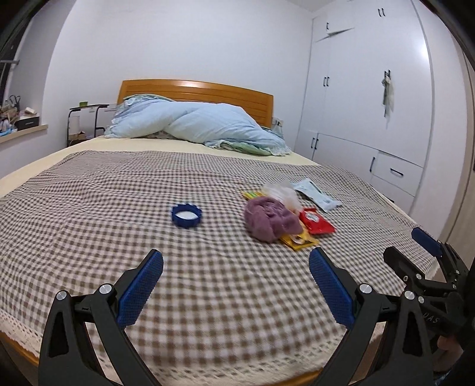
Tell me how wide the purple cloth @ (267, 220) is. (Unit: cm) 8.1
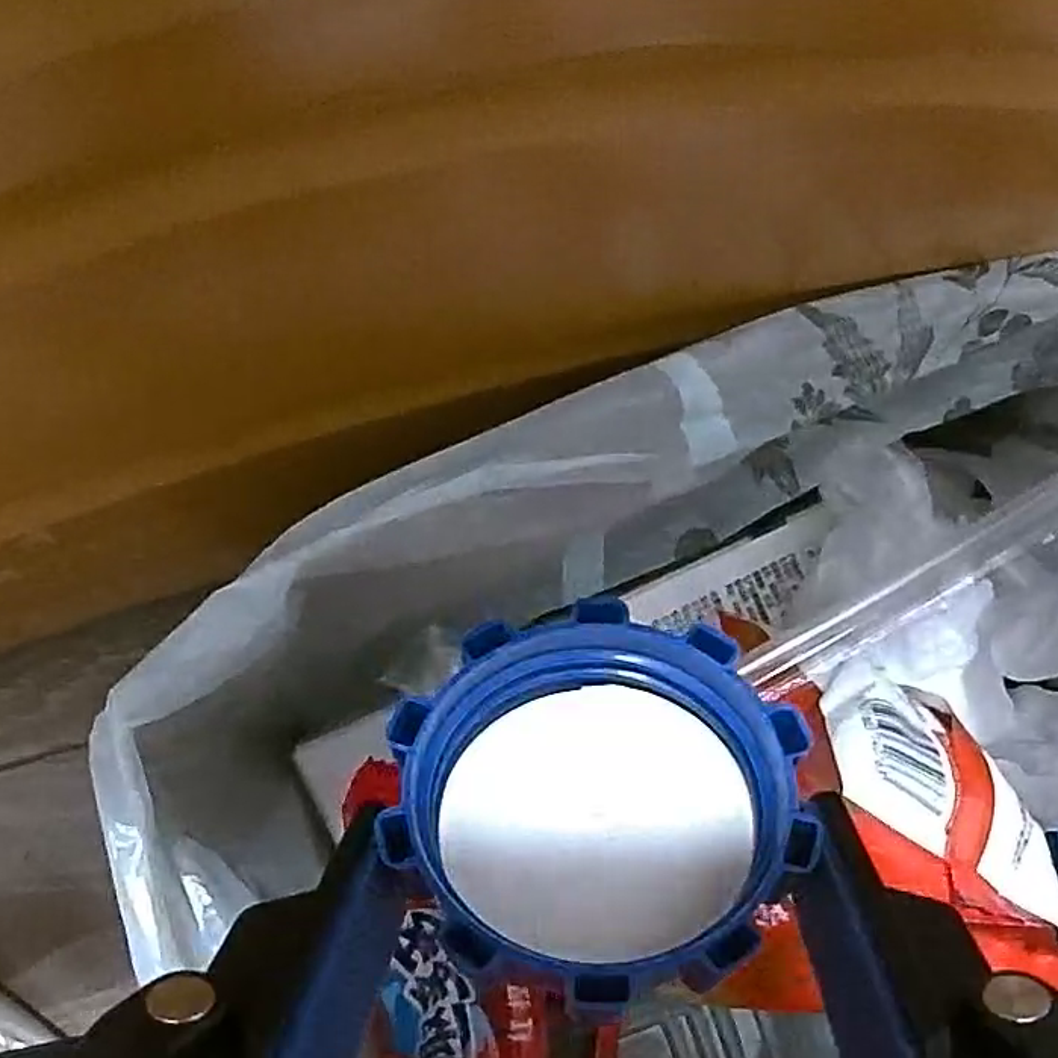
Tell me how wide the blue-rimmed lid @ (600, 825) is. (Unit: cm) 4.9
